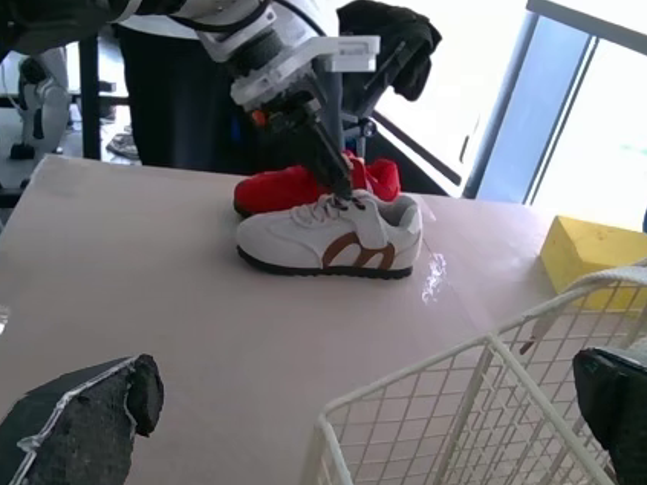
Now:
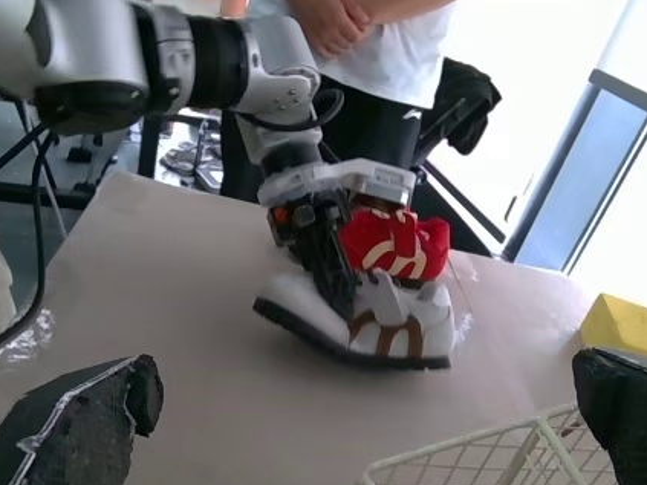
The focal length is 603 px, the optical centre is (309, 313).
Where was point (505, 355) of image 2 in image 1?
[469, 291]
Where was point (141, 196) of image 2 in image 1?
[80, 177]
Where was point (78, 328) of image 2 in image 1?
[26, 319]
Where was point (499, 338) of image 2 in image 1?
[461, 275]
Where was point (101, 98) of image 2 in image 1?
moved
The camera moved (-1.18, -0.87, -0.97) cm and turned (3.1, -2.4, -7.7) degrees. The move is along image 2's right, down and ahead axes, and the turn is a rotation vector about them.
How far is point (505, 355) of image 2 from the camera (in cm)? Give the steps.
Match in image 1: (469, 291)
Lens distortion: small
With the camera's turn undone = (469, 291) rotated by (-3.1, 2.4, 7.7) degrees = (496, 347)
Parallax in x = 496 − 505 = -9 px, too small to triangulate
Depth ≈ 54.8 cm
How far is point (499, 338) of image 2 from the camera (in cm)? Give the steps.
Match in image 1: (461, 275)
Lens distortion: small
With the camera's turn undone = (461, 275) rotated by (-3.1, 2.4, 7.7) degrees = (490, 330)
Parallax in x = 490 − 499 = -9 px, too small to triangulate
Depth ≈ 56.8 cm
